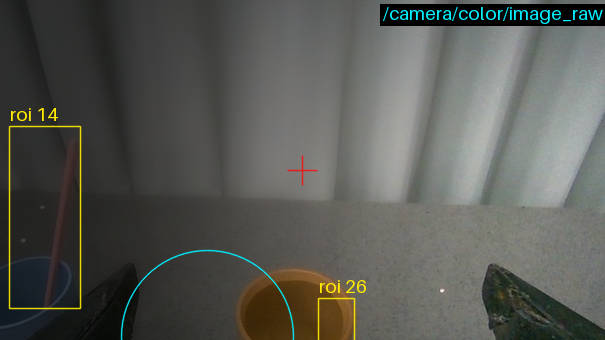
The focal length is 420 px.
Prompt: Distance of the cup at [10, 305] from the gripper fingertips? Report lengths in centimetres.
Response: around 37.0 centimetres

